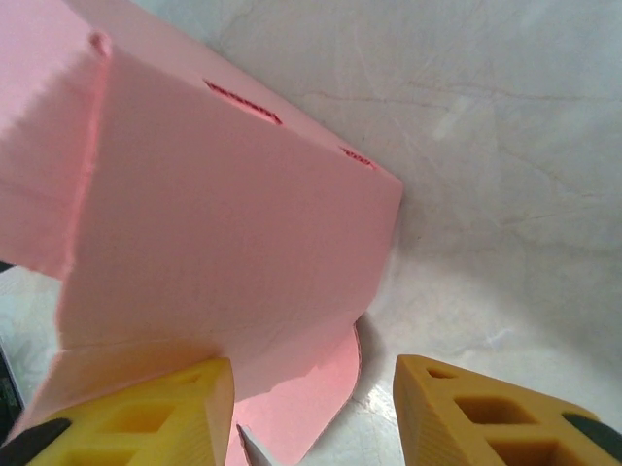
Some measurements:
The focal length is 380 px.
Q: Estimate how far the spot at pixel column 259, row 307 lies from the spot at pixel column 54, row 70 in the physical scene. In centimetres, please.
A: around 6.3 cm
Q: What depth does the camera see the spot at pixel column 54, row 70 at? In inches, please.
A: around 1.9 in
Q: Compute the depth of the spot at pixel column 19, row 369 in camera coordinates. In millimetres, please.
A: around 422 mm
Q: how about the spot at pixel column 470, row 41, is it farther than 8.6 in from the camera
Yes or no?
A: no
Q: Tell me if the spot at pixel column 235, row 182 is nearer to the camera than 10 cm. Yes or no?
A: yes
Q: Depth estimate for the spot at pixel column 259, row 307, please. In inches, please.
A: around 3.7 in
